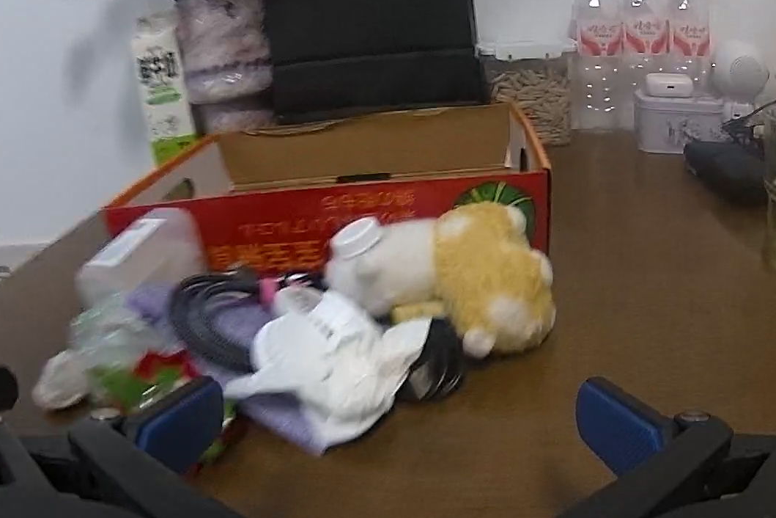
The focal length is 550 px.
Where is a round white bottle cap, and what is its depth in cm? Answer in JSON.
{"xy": [363, 234], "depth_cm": 31.2}
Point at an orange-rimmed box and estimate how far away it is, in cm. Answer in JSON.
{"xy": [264, 197], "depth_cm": 35.4}
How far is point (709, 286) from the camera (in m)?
0.317
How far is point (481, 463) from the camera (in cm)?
21.9
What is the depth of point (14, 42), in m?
0.805
